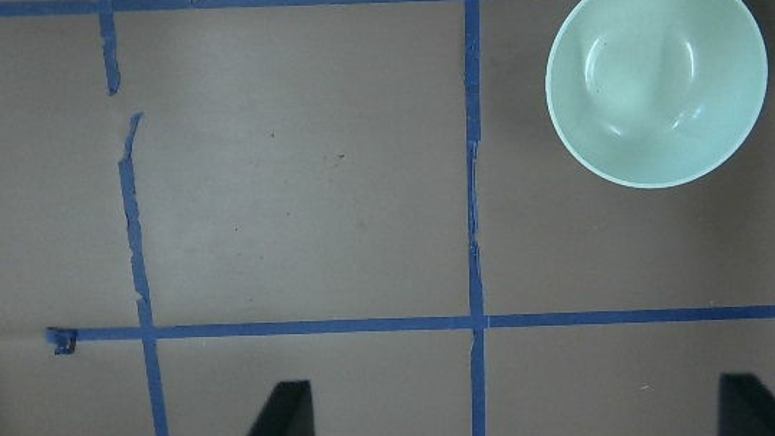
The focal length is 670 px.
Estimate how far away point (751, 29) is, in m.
0.400
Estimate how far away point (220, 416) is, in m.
0.512
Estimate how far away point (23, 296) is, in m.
0.488
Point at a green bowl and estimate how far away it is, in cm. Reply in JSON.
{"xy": [658, 69], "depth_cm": 45.2}
